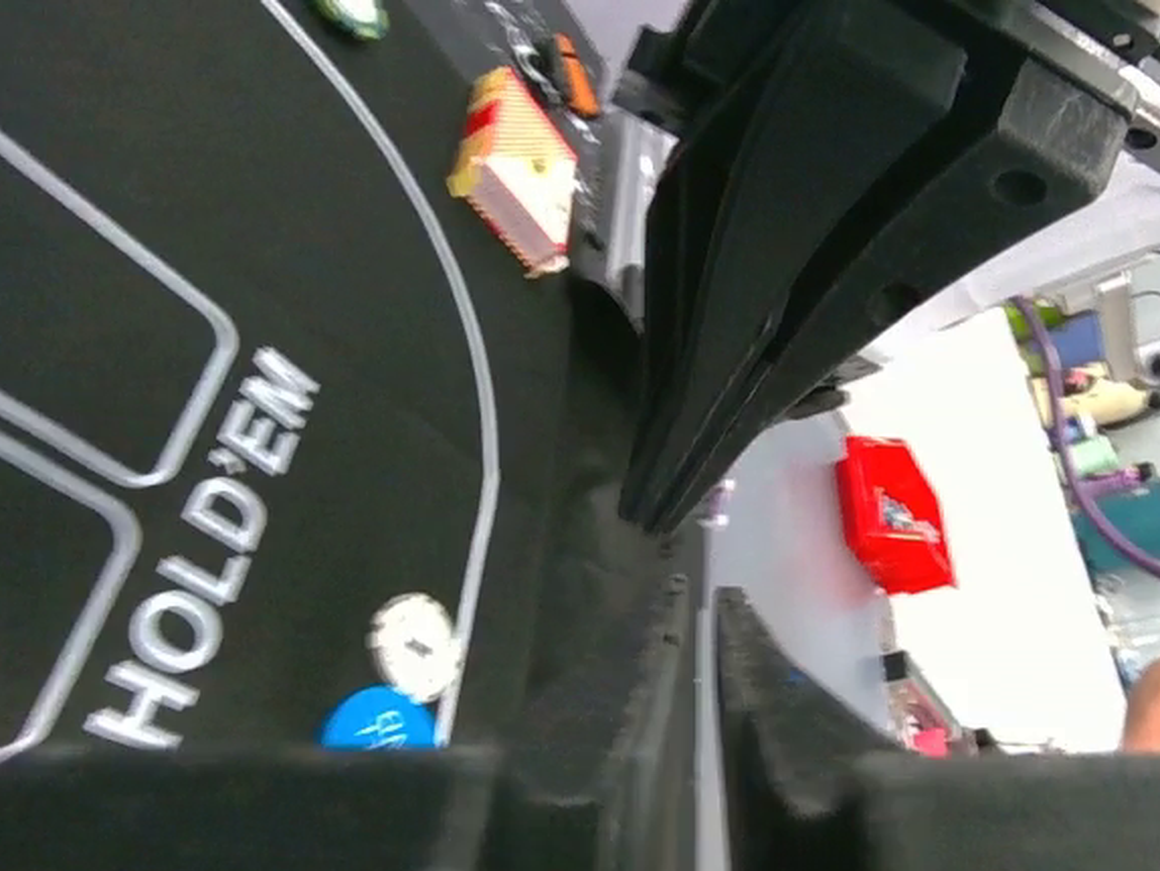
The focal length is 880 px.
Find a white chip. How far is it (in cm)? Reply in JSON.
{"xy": [413, 641], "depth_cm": 31.5}
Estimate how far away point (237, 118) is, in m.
0.315
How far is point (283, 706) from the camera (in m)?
0.262
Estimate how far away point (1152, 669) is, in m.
1.033
